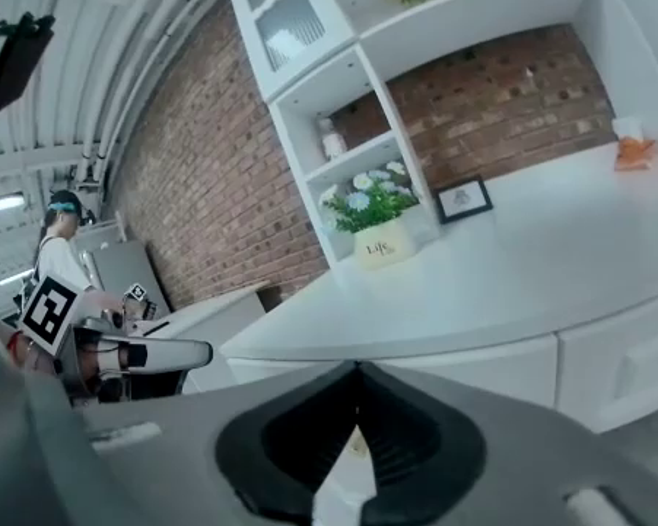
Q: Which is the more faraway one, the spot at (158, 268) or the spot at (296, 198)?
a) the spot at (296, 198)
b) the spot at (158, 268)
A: b
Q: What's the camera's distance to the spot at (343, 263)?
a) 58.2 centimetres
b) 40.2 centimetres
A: a
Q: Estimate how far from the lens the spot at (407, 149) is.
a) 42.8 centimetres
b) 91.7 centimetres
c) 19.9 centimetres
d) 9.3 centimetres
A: a
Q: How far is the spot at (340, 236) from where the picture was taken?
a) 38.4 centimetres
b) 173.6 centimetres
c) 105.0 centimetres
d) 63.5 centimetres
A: d
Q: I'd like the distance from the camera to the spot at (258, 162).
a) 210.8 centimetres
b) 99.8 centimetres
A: b
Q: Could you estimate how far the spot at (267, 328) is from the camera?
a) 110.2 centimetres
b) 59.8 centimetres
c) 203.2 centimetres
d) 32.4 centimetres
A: d
